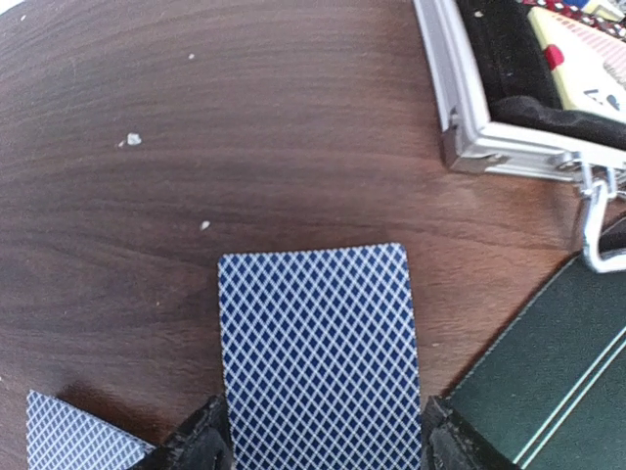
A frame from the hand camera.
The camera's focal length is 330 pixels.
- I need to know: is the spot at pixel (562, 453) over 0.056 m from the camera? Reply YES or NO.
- YES
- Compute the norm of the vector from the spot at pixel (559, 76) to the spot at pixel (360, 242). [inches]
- ~4.5 in
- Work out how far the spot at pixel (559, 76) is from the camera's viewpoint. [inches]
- ~4.0 in
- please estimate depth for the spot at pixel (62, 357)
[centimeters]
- ~10.6 cm
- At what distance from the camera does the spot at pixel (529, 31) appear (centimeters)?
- ~11.1 cm
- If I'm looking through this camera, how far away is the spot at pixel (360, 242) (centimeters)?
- ~11.5 cm
